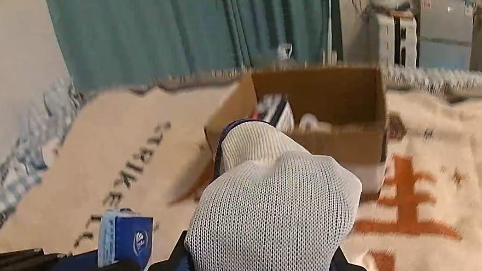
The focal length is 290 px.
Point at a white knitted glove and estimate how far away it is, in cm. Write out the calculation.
Location: (272, 229)
Opposite edges: (193, 212), (334, 253)
Size in pixels = √((334 − 193)² + (253 − 212)²) = 147 px
Physical size ≈ 5.8 cm
Distance from the camera = focal length × physical size / size in pixels = 290 × 5.8 / 147 = 11.4 cm
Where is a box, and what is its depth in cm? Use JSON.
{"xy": [327, 112], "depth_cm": 47.2}
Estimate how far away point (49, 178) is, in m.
0.457
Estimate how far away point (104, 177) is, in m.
0.504
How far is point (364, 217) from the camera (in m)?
0.324
